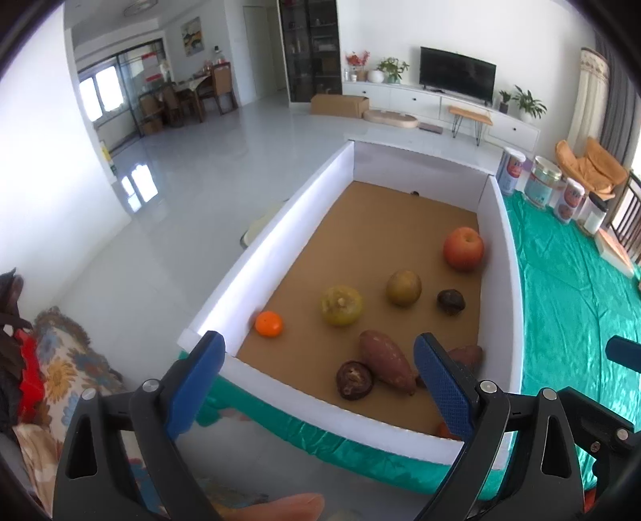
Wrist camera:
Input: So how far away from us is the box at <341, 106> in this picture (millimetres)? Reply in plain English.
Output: The range from the camera to the box at <341, 106> is 2345mm.
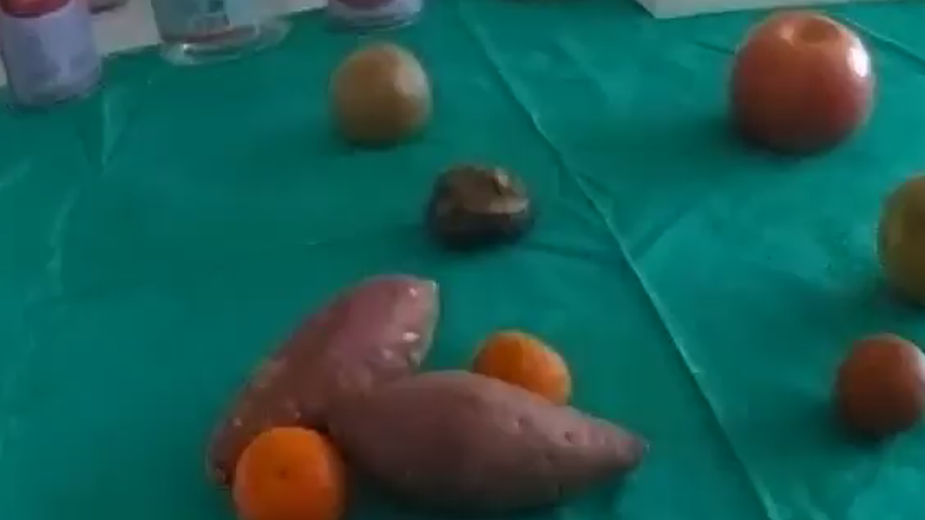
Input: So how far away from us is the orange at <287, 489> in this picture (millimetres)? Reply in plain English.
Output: The range from the camera to the orange at <287, 489> is 274mm.
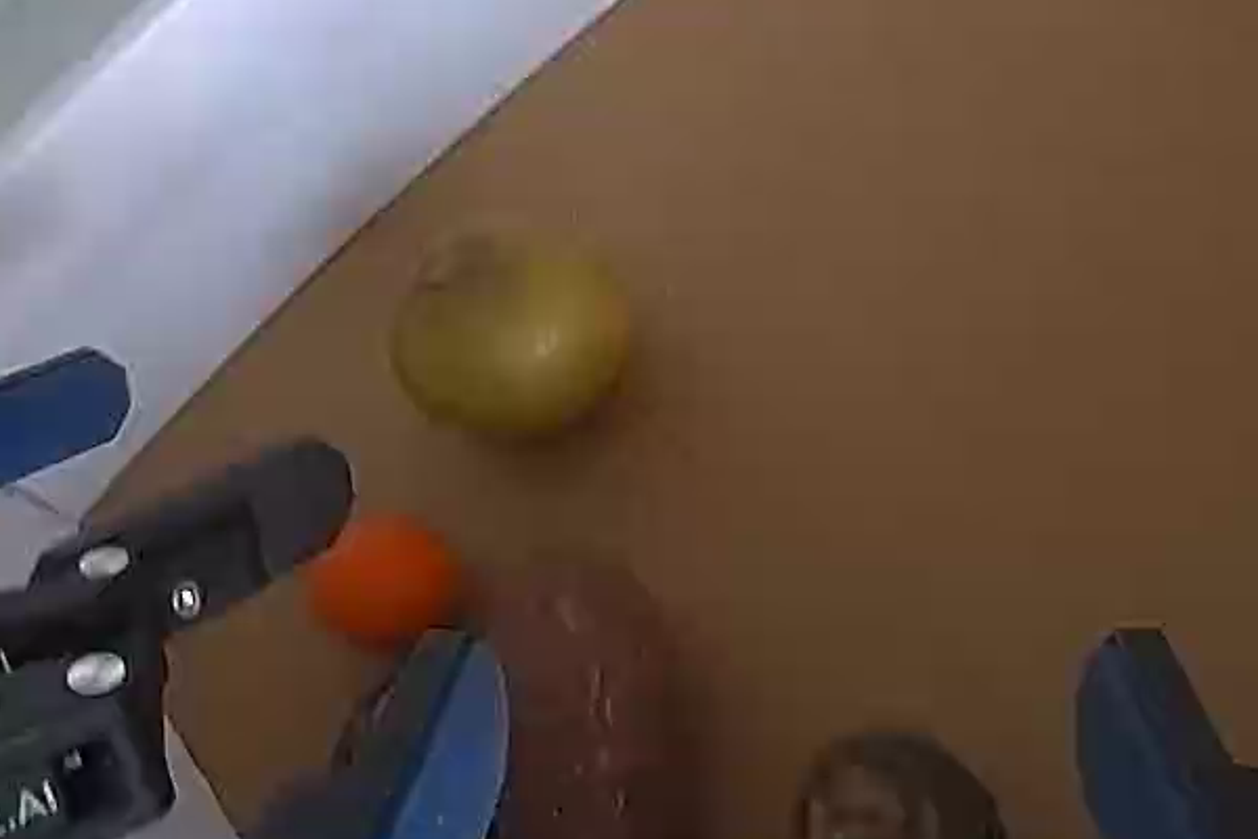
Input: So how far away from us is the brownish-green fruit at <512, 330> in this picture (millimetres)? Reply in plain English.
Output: The range from the camera to the brownish-green fruit at <512, 330> is 255mm.
